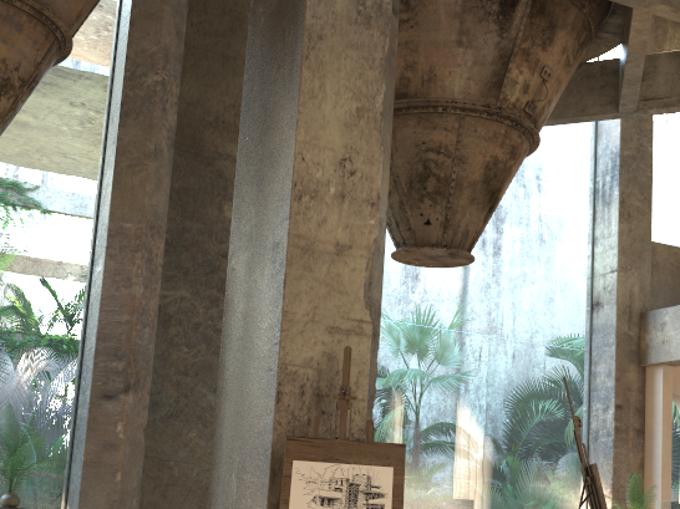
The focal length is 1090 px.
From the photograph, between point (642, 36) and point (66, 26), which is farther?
point (642, 36)

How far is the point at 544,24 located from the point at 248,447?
5.39m

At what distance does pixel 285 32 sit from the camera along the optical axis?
7.43 m

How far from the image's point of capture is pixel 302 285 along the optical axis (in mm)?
6786

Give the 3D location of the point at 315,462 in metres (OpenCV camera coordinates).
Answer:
(-0.14, 1.19, 6.21)

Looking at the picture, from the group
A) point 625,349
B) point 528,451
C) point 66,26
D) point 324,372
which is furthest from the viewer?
point 528,451

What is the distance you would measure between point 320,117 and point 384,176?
6.56ft

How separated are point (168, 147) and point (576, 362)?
51147 millimetres

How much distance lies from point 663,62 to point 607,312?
3.78m

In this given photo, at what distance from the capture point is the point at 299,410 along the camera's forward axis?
261 inches

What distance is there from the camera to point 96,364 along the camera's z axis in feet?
25.4

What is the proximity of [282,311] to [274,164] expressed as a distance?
1.08m

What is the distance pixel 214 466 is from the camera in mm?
7351

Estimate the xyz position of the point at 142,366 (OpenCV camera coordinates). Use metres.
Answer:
(-1.42, 0.81, 7.80)

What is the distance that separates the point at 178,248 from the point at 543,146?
52141 millimetres

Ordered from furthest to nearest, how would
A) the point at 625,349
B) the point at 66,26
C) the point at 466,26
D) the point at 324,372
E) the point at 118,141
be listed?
the point at 625,349 > the point at 466,26 > the point at 66,26 > the point at 118,141 > the point at 324,372

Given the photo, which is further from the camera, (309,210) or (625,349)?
(625,349)

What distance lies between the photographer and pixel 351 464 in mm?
6208

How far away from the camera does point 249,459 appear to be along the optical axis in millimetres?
6790

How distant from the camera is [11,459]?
31.8 ft

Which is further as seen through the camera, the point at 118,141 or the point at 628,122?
the point at 628,122

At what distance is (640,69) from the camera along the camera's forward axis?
1111cm

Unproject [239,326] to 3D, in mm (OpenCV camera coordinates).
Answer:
(-676, 488, 7340)
